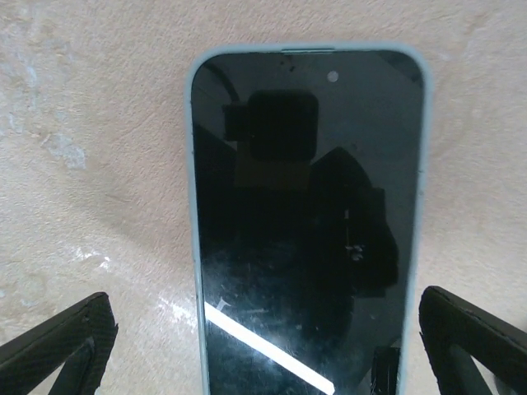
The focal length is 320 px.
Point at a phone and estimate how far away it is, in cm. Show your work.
Location: (306, 137)
Endpoints: (191, 218), (419, 218)
Apparent size = 419 - 191 = 228 px
True size ~ 7.7 cm
Distance from the camera = focal length * true size / apparent size = 320 * 7.7 / 228 = 10.8 cm
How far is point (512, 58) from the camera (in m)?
0.102
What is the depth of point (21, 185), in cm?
11.3
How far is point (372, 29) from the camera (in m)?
0.101
